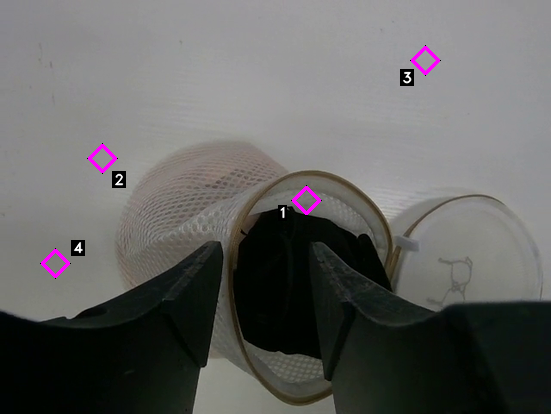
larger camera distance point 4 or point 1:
point 4
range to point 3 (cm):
31
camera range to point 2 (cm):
29
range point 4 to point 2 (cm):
10
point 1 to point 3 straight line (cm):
20
